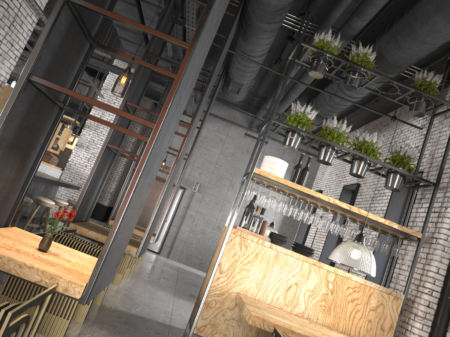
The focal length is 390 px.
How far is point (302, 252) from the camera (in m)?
4.973
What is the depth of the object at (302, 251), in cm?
499.2
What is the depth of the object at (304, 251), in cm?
499.4
